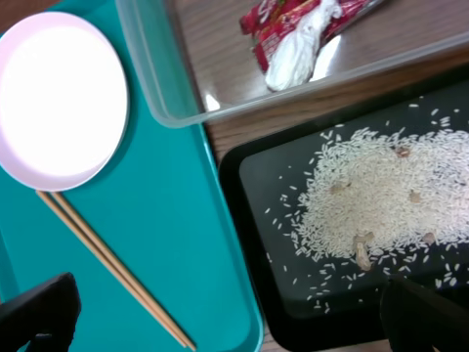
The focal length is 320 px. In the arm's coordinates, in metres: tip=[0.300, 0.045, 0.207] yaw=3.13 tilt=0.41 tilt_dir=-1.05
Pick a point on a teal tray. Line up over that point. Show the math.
Teal tray: at (151, 205)
Going straight down, the gripper lands at: (278, 194)
Error right in the image ≈ -0.133 m
Error up in the image ≈ -0.018 m
Image right, in the arm's axes = (cos(yaw), sin(yaw)) = (cos(3.13), sin(3.13)) = (-1.000, 0.012)
Image up, in the arm's axes = (-sin(yaw), cos(yaw)) = (-0.012, -1.000)
Move = error right × image right + error up × image up = -0.133 × (-1.000, 0.012) + (-0.018) × (-0.012, -1.000) = (0.133, 0.016) m
New position = tip + move = (0.300, 0.045) + (0.133, 0.016) = (0.433, 0.061) m
Length of the move = √(0.133² + 0.016²) = 0.134 m
Lined up already (within 0.02 m)? 0.134 ≥ 0.02, so no
